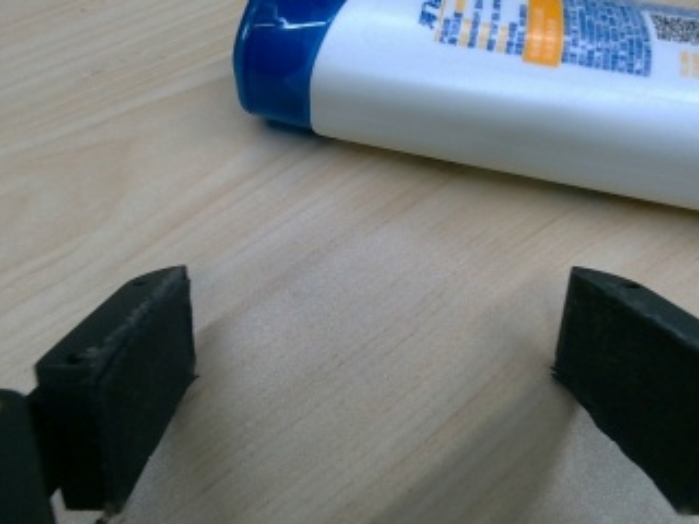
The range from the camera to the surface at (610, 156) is 4 in.
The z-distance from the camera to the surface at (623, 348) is 3 in.
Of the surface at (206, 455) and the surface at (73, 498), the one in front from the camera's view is the surface at (73, 498).
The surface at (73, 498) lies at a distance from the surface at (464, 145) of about 4 in.
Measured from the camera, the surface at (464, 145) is 5 in away.
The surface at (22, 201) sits 5 in from the camera.
